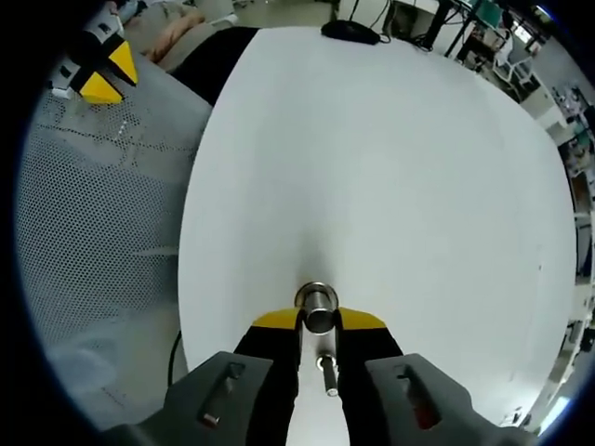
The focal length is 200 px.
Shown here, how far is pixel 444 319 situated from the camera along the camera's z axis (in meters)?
0.167

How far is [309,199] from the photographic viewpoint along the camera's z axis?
0.188 meters

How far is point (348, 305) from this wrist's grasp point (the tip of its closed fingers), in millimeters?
53

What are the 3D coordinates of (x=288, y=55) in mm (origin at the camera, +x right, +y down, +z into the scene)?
(-37, -275, 233)

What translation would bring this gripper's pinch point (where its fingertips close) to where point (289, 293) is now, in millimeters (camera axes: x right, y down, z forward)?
(-31, 9, 44)

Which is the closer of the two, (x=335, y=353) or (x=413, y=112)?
(x=335, y=353)

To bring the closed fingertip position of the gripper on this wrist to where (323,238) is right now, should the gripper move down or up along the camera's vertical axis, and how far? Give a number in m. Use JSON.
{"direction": "up", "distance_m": 0.041}

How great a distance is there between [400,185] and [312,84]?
17.6 centimetres

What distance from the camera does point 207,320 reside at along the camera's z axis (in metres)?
0.165

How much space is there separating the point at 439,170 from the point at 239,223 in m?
0.236

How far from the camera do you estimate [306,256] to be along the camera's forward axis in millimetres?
178

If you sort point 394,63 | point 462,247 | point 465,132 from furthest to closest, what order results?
point 394,63, point 465,132, point 462,247

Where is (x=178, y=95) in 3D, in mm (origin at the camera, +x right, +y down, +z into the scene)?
(-163, -158, 162)

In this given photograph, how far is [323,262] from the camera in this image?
177 millimetres

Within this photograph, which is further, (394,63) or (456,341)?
(394,63)

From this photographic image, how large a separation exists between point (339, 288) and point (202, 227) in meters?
0.150

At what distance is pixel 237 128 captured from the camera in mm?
203

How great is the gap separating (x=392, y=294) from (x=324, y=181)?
13.0cm

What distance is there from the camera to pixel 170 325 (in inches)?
6.89

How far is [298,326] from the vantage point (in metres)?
0.080

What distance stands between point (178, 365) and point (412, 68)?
59.0cm

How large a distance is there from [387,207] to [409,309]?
10.9 centimetres

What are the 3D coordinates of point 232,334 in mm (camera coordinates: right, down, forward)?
(-79, 112, 163)

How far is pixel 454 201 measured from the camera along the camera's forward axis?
19.1 cm

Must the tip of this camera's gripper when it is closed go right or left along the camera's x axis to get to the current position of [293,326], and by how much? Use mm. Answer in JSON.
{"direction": "left", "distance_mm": 19}

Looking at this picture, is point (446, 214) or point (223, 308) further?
point (446, 214)

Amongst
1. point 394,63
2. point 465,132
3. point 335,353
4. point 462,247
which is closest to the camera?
point 335,353
